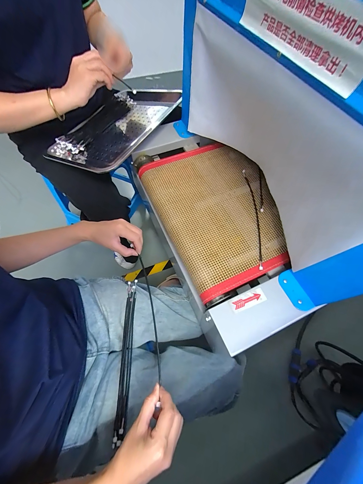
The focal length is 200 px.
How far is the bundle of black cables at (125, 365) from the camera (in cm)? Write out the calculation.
Opposite edges: (133, 282), (118, 448)
Real size ≈ 34.6 cm
Size in the image = sqrt((133 - 118)^2 + (448 - 282)^2) = 167 px
Distance = focal length * real size / size in the image = 200 * 34.6 / 167 = 41.4 cm
